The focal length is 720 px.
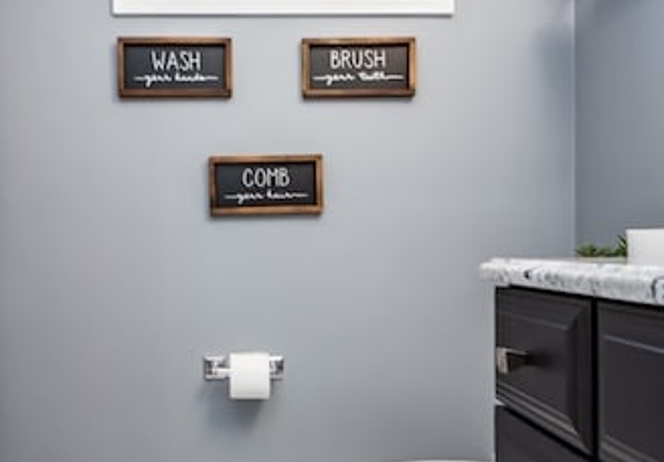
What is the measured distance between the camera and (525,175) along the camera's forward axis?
6.55 ft

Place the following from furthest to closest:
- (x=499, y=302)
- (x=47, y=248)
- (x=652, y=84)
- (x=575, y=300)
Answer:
(x=47, y=248), (x=652, y=84), (x=499, y=302), (x=575, y=300)

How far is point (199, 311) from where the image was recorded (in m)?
1.94

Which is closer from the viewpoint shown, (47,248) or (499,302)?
(499,302)

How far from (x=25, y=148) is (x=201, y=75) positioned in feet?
1.66

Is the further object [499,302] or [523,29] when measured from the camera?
[523,29]

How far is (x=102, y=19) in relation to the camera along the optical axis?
1.93m

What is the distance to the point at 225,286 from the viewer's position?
6.36 ft

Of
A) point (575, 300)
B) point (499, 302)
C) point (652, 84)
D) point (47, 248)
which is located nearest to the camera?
point (575, 300)

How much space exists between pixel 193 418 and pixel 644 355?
1478mm

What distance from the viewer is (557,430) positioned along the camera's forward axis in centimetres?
83

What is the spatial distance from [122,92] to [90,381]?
0.78 metres

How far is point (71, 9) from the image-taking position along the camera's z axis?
192 cm

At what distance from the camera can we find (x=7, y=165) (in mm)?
1904

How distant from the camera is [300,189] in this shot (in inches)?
76.4

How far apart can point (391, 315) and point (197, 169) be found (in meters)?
0.66

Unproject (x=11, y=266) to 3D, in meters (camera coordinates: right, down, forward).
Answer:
(-0.85, 0.09, 1.90)

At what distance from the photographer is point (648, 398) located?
0.65m

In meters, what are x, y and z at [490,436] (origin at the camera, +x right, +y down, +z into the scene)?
(0.43, 0.56, 1.97)

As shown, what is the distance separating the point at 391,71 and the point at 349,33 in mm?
155

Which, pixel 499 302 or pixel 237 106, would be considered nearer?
pixel 499 302

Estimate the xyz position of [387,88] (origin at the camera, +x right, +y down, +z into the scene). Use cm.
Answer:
(15, -38, 195)

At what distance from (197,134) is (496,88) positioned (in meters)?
0.82
